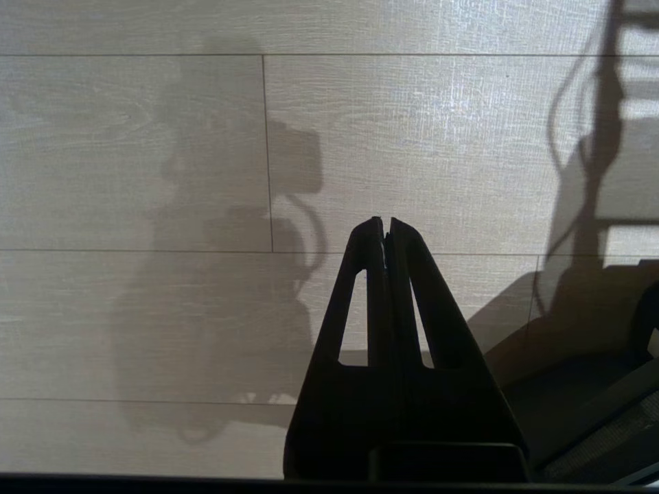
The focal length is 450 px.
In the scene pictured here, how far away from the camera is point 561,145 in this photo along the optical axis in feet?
1.408

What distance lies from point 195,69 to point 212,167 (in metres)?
0.092

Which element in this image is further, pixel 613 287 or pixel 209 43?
pixel 613 287

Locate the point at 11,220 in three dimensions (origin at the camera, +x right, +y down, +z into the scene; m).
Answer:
(-0.344, -0.029, 0.493)

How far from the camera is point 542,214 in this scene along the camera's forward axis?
0.453m

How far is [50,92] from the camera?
0.445 metres

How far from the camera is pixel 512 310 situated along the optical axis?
1.608 ft

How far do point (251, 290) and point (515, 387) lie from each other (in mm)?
315

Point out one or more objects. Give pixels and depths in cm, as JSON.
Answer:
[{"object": "floor", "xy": [76, 171], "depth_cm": 47.0}]

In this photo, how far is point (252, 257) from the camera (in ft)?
1.600

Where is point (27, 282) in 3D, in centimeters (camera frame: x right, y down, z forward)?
(-34.3, 4.0, 51.6)

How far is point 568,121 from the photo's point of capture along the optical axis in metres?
0.421

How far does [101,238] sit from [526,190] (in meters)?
0.453

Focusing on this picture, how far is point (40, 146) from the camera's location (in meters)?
0.464

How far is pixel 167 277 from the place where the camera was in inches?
19.76

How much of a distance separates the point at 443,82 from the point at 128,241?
1.196 feet

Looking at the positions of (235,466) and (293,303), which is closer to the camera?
(293,303)

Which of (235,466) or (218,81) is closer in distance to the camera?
(218,81)
